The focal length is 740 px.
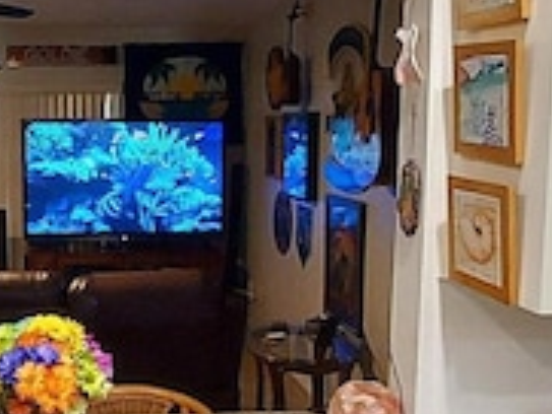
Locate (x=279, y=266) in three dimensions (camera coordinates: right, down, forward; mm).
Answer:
(-36, 369, 4768)

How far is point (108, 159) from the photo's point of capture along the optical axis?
488cm

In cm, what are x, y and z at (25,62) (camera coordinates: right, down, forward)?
(-182, -105, 506)

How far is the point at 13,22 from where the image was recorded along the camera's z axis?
4.88 meters

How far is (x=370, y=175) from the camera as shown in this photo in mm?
2985

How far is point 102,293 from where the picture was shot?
2.95m

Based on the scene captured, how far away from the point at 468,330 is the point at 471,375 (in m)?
0.10

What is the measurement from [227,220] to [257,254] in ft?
1.03

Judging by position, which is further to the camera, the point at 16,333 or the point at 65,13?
the point at 65,13

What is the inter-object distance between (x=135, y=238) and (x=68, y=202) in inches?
20.7

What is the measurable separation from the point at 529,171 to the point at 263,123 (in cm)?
373

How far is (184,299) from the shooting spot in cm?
302

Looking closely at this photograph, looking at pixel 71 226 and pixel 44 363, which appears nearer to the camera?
pixel 44 363

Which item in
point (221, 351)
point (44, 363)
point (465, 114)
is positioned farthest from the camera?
point (221, 351)

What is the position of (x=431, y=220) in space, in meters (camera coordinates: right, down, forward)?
(0.28, 0.03, 1.60)

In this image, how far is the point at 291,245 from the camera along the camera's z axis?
445 centimetres

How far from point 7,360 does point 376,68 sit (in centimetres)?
204

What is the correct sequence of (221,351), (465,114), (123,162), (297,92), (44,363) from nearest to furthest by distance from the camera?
(44,363) < (465,114) < (221,351) < (297,92) < (123,162)

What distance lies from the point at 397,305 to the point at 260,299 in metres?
3.58

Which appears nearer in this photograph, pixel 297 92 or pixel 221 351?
pixel 221 351

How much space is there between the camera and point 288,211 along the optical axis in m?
4.48

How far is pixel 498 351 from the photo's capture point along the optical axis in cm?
166

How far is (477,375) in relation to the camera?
166cm
